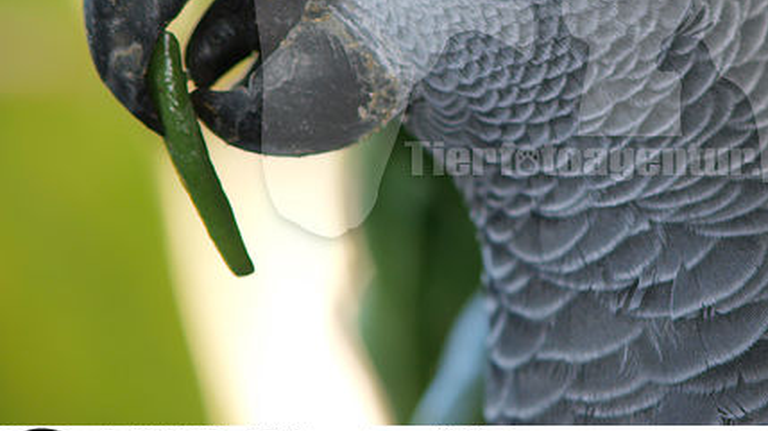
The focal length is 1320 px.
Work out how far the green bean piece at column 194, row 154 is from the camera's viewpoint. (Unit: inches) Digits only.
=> 6.3
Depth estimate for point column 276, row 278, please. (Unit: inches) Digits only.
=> 6.8
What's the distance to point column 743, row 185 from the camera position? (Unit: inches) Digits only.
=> 6.4
